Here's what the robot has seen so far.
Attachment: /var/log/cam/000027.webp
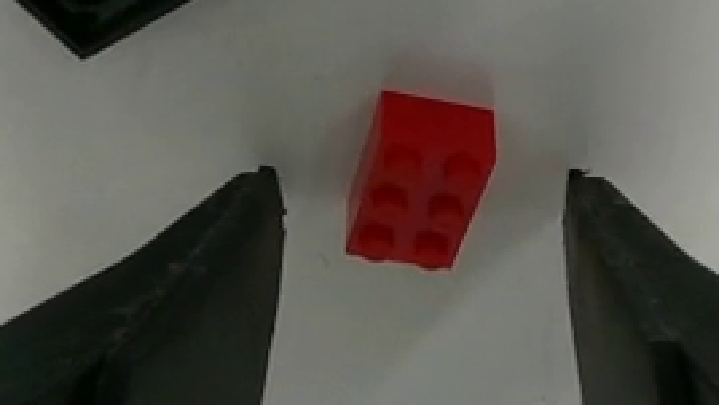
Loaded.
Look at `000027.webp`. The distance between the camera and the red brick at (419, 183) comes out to 14 cm.
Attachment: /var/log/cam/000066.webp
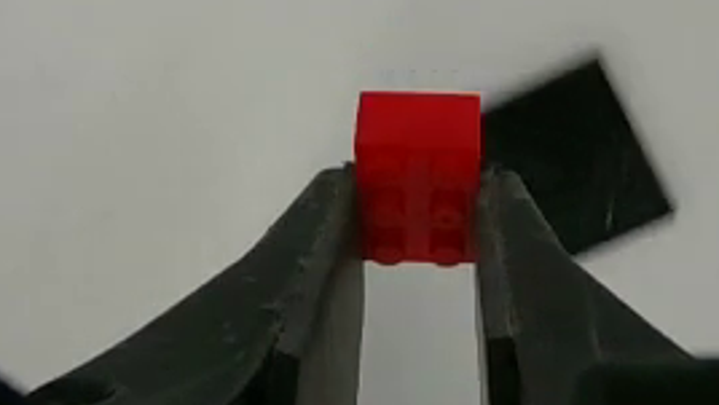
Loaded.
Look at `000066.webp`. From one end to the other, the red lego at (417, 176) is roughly 2 cm.
